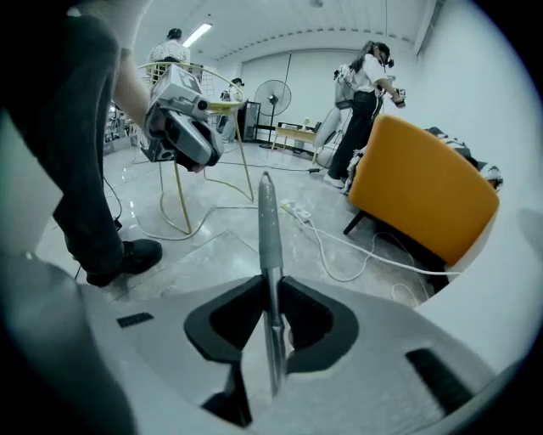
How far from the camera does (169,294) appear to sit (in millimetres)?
262

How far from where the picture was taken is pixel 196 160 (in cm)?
15.2

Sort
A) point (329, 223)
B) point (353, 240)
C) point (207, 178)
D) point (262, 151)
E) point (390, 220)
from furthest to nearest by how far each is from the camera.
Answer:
point (262, 151) → point (207, 178) → point (329, 223) → point (353, 240) → point (390, 220)

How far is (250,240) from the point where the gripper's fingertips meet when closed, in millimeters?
383

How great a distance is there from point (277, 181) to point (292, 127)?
179.6 cm

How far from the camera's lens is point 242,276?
35.8cm

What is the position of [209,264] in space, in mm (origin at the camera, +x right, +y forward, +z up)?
(-199, 368, -161)

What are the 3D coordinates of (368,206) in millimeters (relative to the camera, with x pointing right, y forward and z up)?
(417, 476, 34)

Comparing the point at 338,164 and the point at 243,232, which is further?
the point at 338,164

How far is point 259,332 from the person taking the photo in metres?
0.239

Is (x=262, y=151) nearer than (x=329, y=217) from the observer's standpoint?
No

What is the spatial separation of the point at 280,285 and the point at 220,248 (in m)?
0.379

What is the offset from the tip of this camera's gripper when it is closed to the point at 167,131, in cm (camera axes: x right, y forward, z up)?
(-14.7, 3.2, 17.5)

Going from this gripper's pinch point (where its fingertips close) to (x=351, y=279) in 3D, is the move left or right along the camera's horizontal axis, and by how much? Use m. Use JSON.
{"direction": "right", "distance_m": 0.294}

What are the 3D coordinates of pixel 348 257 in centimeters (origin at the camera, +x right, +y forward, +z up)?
(31.8, 47.4, -18.0)

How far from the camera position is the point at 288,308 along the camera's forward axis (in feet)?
0.304

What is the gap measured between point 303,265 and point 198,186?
2.576ft

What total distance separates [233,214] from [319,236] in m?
0.409

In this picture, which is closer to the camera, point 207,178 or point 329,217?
point 329,217

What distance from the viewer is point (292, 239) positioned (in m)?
0.518

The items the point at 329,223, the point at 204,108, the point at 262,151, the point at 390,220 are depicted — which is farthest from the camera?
the point at 262,151

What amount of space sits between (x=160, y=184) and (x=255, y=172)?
79.4 centimetres

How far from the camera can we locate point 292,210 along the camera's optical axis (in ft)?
2.152

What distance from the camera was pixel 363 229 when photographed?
653mm

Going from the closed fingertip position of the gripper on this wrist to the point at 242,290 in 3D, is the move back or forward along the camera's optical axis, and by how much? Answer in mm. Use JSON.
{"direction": "back", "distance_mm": 28}

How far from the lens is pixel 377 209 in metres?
0.455

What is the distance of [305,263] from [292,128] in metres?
2.281
